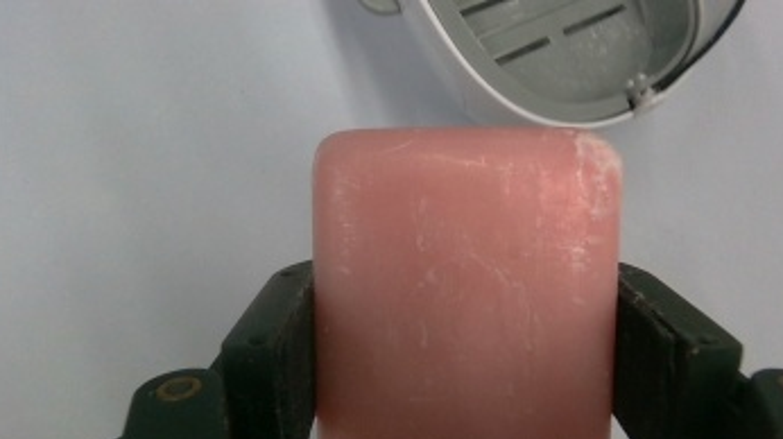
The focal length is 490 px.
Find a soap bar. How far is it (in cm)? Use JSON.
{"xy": [467, 220], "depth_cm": 7.8}
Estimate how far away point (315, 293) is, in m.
0.086
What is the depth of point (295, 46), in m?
0.173
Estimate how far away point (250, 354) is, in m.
0.066
